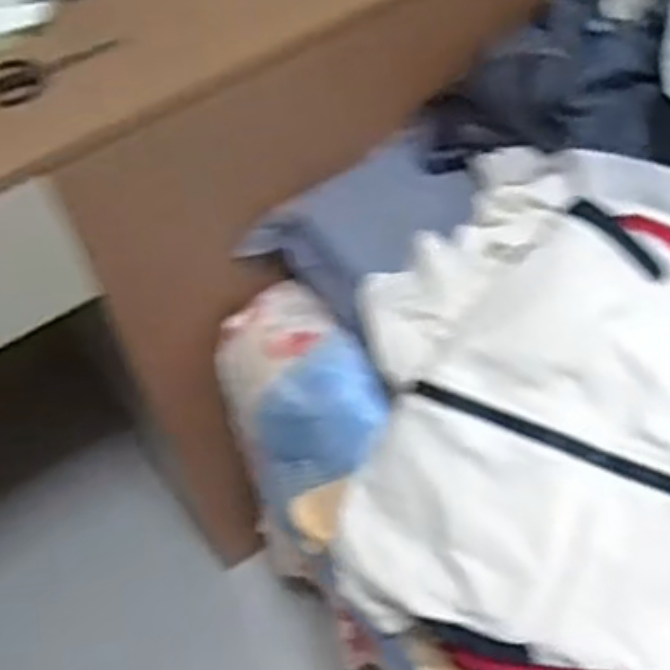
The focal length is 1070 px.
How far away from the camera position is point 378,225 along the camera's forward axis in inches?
42.53

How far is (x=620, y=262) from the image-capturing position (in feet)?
2.76

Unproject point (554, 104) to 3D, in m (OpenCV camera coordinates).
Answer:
(0.211, -0.219, 1.012)

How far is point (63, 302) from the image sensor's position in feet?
3.56

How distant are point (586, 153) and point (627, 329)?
19.9cm

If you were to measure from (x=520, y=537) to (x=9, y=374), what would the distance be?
967mm

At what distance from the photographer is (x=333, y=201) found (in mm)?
1126

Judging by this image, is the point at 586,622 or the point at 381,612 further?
the point at 381,612

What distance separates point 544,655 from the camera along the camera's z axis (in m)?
0.81

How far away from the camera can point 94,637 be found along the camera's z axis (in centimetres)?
165.9

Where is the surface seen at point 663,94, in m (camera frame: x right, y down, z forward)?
(0.298, -0.218, 0.950)

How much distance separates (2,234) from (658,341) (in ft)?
1.94

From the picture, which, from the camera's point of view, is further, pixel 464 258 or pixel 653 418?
pixel 464 258

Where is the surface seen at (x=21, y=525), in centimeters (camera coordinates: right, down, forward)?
(-45.0, 27.8, 161.4)

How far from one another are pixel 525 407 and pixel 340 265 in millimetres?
289

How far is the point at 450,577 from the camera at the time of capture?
2.836ft

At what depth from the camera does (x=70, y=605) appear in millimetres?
1648

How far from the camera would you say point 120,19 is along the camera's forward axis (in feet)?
3.58

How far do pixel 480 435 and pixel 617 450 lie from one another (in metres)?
0.11

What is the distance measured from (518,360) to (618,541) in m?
0.16
